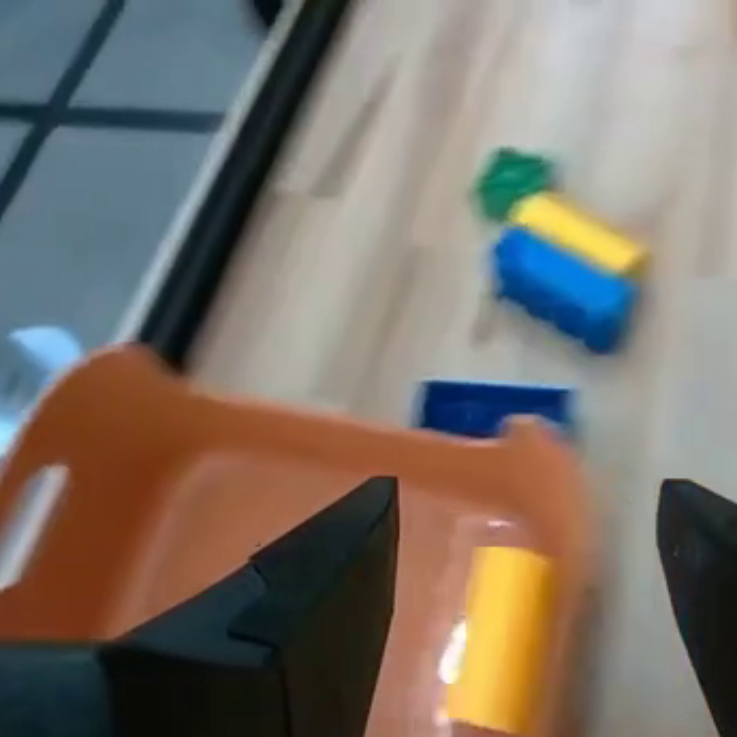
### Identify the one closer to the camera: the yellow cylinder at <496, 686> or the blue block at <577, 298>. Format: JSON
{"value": "yellow cylinder"}

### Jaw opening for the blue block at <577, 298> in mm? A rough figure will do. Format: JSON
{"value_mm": 31}

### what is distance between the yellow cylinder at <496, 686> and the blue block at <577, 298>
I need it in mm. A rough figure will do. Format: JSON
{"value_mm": 154}

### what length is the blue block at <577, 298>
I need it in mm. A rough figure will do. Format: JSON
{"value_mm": 65}

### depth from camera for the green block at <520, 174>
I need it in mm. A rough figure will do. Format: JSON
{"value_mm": 337}

